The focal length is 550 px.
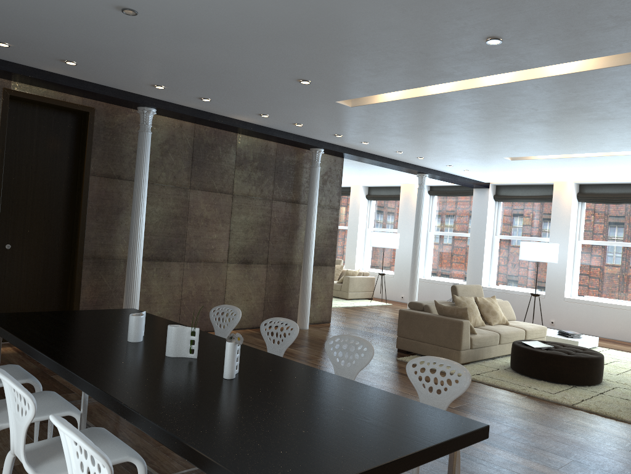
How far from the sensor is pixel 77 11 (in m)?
4.02

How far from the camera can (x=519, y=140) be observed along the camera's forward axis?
735cm

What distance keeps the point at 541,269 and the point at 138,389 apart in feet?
35.6

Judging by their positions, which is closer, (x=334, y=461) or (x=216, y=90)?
(x=334, y=461)

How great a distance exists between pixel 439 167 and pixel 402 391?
591cm

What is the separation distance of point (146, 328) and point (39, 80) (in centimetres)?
339

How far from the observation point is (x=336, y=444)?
2.02m

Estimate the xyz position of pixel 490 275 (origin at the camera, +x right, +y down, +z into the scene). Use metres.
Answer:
(4.03, 0.88, 12.55)

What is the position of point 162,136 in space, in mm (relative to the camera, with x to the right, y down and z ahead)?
(-2003, -1315, 7177)

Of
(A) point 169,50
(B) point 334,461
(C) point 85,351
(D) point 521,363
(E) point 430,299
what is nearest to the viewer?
(B) point 334,461

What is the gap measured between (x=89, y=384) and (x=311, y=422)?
1.07 metres

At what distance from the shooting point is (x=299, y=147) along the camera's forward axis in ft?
28.9

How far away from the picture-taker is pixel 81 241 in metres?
6.52

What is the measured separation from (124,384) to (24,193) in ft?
15.1

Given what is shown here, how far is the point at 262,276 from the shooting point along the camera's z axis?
848 cm

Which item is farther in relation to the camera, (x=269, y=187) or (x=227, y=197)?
(x=269, y=187)

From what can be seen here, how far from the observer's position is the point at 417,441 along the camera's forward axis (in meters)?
2.11

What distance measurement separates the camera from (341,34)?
4051 millimetres

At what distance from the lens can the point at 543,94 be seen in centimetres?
517

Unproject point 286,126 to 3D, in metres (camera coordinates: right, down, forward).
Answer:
(-0.40, -1.55, 7.70)

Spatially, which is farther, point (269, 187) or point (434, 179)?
point (434, 179)

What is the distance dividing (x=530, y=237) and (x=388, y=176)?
11.1 feet

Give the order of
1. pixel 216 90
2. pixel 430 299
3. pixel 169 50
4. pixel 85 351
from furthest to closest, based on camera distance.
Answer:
pixel 430 299 > pixel 216 90 > pixel 169 50 > pixel 85 351
